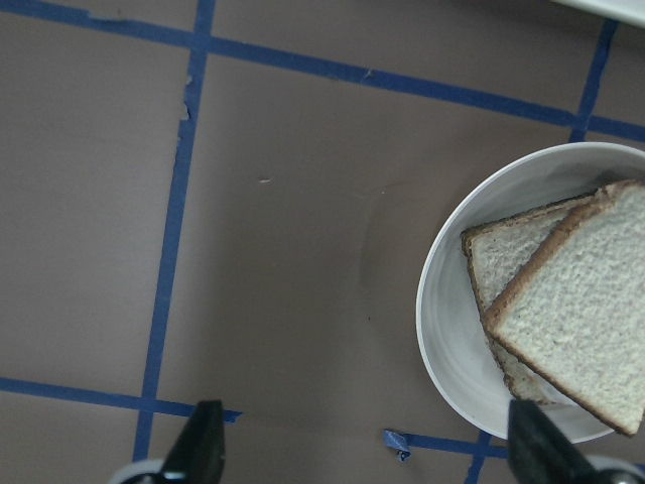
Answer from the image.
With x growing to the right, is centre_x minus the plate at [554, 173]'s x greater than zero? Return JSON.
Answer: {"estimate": "no"}
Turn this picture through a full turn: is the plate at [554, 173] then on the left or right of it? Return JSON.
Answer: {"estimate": "right"}
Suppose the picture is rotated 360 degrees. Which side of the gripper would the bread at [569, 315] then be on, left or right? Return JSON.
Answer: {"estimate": "right"}
